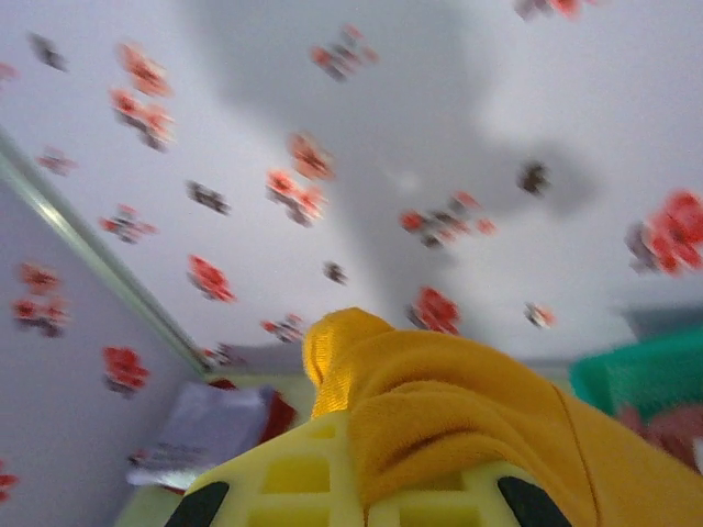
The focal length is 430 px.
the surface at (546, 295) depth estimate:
23.5 in
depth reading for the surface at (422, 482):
2.7 in
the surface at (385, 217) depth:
23.4 in
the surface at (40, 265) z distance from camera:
29.6 in
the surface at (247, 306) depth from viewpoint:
32.6 in
